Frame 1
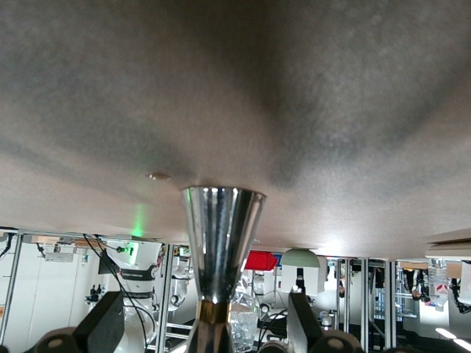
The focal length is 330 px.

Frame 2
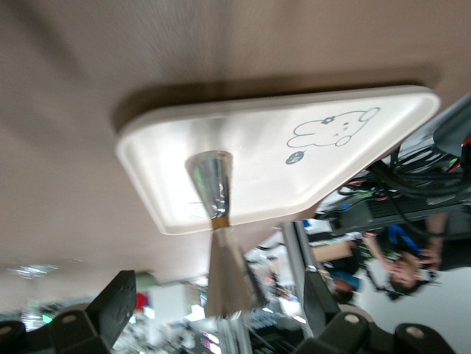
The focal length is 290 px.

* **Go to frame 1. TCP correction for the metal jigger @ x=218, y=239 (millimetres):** right 7 and up 43
